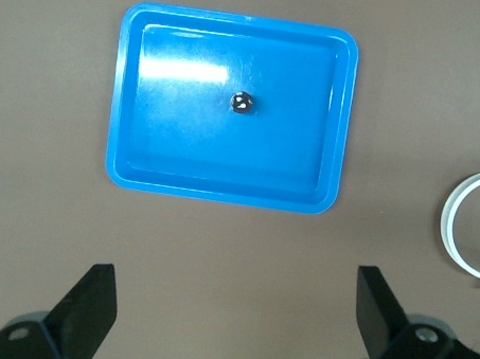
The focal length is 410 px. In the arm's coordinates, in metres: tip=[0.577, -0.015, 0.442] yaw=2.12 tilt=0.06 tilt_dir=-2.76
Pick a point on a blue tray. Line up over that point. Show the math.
Blue tray: at (266, 147)
Where the gripper would land: (252, 166)
Error right in the image ≈ 0.020 m
Error up in the image ≈ 0.027 m
Image right, in the arm's axes = (cos(yaw), sin(yaw)) = (cos(2.12), sin(2.12)) = (-0.522, 0.853)
Image up, in the arm's axes = (-sin(yaw), cos(yaw)) = (-0.853, -0.522)
Move = error right * image right + error up * image up = 0.020 * (-0.522, 0.853) + 0.027 * (-0.853, -0.522) = (-0.033, 0.003) m
Goal = tip + move = (0.577, -0.015) + (-0.033, 0.003) = (0.544, -0.012) m
Length of the move = sqrt((-0.033)^2 + 0.003^2) = 0.033 m
Lined up already (within 0.02 m)? 0.033 >= 0.02, so no
